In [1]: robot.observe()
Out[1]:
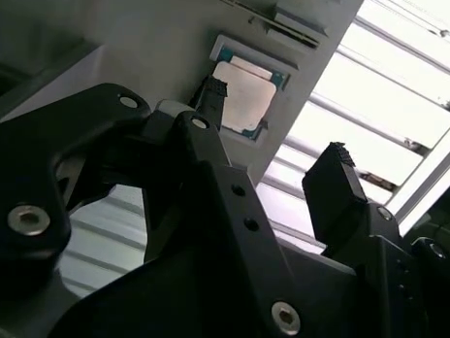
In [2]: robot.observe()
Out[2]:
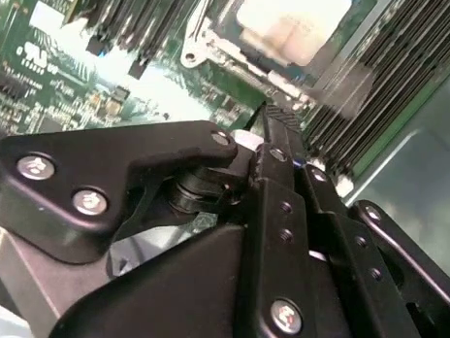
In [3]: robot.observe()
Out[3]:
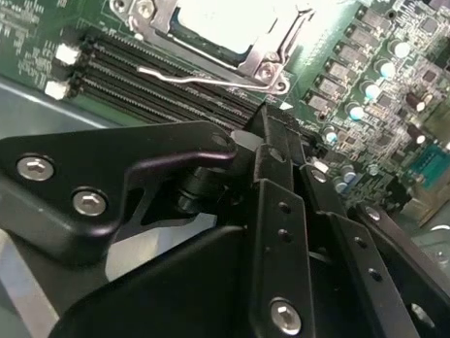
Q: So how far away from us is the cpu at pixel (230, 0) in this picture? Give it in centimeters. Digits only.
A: 18.4
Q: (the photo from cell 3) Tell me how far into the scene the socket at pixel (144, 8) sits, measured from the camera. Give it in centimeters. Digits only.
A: 18.9
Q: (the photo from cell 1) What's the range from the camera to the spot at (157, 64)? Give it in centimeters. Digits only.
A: 26.3
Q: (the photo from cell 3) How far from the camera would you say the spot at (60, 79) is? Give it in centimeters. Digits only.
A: 19.6
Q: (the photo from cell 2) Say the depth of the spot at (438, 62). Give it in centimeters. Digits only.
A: 19.2
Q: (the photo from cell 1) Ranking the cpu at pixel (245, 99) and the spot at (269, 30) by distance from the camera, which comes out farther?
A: cpu at pixel (245, 99)
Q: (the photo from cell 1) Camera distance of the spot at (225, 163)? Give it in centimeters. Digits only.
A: 10.1
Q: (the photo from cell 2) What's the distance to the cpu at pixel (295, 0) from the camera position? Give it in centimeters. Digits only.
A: 17.1
